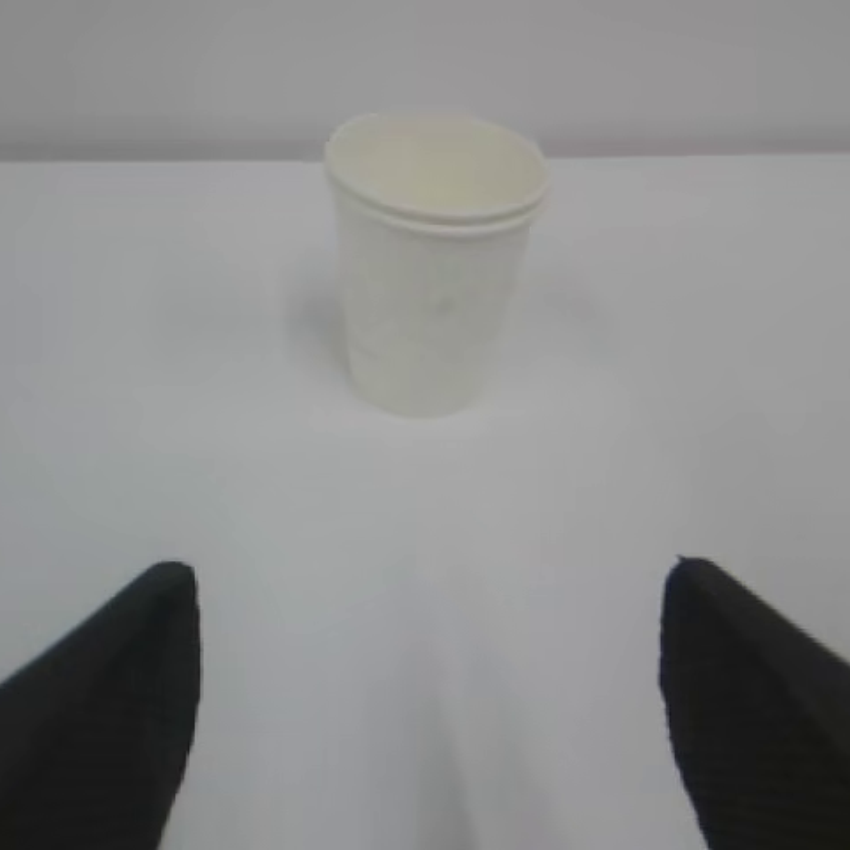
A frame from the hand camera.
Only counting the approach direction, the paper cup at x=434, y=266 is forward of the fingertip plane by 166 millimetres.
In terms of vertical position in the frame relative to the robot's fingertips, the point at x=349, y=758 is further down.
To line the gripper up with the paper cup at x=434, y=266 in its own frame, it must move 13 millimetres up.
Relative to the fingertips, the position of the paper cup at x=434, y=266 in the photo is higher.
